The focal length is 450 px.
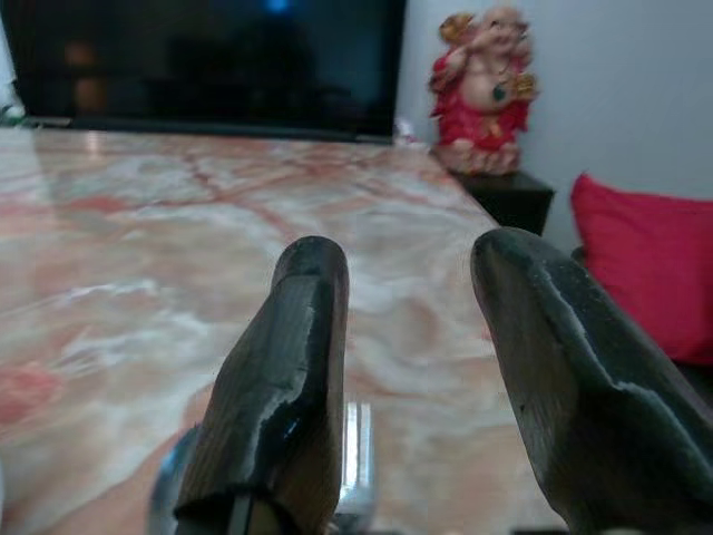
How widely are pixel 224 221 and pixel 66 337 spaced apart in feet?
0.664

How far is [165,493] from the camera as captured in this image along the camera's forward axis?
0.538ft

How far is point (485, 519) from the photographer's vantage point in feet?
0.585

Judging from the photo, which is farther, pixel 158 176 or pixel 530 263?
pixel 158 176

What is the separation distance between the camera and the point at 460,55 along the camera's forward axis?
127.4cm

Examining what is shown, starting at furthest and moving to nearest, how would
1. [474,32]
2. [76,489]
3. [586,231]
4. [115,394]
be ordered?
[474,32] → [586,231] → [115,394] → [76,489]

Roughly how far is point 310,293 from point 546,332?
37 mm

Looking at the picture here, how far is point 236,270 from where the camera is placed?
1.171 ft

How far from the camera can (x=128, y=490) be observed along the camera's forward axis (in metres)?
0.182

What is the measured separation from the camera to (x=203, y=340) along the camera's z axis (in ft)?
0.900

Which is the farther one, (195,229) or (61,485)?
(195,229)

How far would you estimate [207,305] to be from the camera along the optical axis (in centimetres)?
30.8

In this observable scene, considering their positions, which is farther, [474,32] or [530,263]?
[474,32]

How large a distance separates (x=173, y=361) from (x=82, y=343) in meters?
0.059

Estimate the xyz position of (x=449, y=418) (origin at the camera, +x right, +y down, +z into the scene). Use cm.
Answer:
(5.0, 8.2, 22.8)

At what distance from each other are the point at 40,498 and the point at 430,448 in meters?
0.165

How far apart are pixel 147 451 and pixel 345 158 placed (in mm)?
583

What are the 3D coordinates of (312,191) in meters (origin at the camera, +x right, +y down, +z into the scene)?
(-0.049, -0.084, 0.550)

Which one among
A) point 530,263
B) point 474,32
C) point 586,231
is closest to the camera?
point 530,263

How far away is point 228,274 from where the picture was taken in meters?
0.349

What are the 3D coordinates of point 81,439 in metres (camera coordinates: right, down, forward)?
(-0.124, 0.083, 0.204)

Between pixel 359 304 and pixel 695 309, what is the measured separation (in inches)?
29.89

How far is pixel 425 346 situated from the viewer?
0.925 ft
